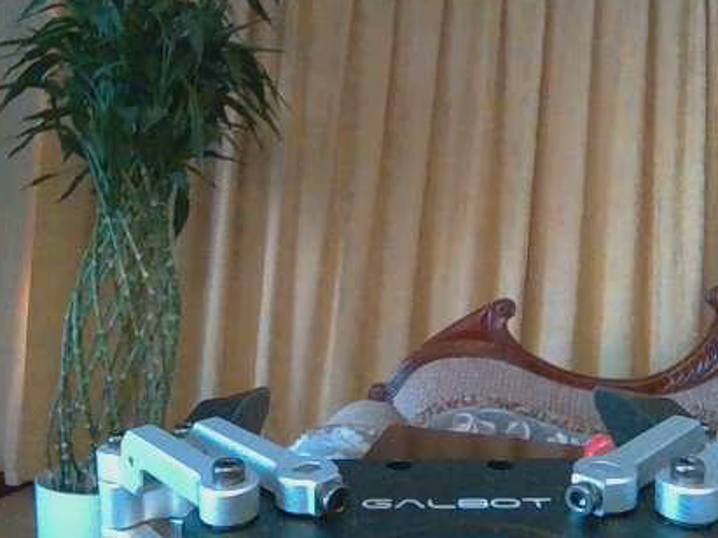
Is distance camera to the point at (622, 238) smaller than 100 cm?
no
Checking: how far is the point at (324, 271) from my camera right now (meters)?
2.488 m
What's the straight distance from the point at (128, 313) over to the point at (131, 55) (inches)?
27.0 in
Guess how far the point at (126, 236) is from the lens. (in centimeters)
187.8 cm
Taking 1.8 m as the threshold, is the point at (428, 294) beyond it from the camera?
yes
